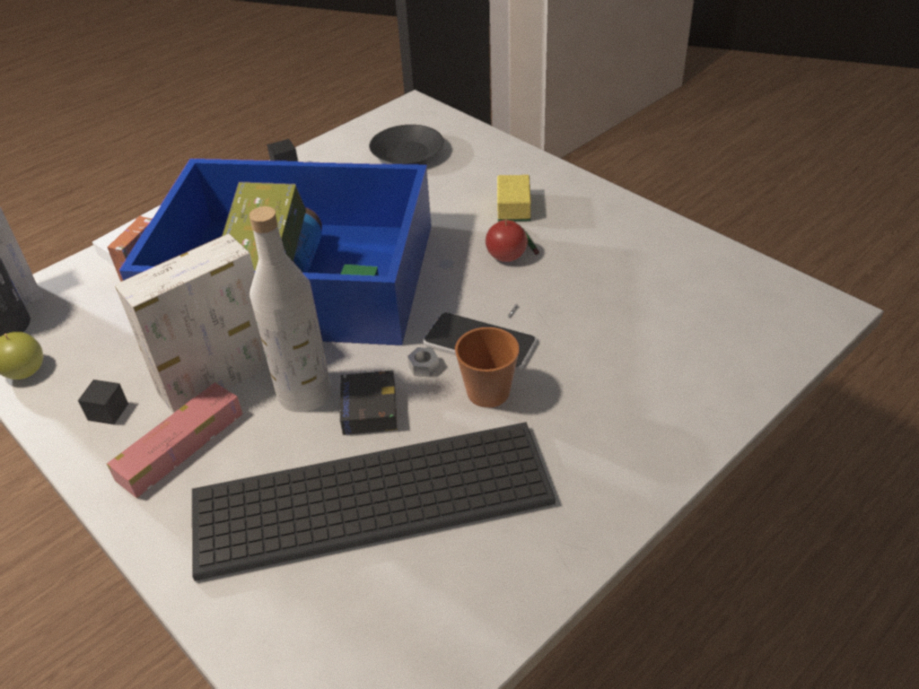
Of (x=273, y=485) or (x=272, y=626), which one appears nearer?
(x=272, y=626)

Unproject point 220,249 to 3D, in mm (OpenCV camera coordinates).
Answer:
(-312, -124, 1160)

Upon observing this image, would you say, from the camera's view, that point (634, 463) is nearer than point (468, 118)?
Yes

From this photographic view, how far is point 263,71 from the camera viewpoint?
348.1 cm

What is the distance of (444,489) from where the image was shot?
3.578ft

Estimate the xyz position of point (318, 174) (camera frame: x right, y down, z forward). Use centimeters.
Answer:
(-23.2, -27.9, 145.9)

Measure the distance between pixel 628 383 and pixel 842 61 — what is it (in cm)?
266.6

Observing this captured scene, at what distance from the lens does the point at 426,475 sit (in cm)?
110.3

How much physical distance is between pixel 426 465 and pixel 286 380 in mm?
221

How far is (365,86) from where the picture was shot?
3350 millimetres

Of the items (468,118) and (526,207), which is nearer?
(526,207)

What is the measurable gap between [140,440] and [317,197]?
53.8 centimetres

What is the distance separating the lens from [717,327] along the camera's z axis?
1303mm

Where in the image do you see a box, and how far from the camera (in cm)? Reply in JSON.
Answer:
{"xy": [196, 320], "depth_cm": 115.5}

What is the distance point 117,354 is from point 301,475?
399mm

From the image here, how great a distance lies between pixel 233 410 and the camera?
1.20 m

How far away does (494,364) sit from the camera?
123.0 cm

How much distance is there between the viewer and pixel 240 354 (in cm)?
123.6
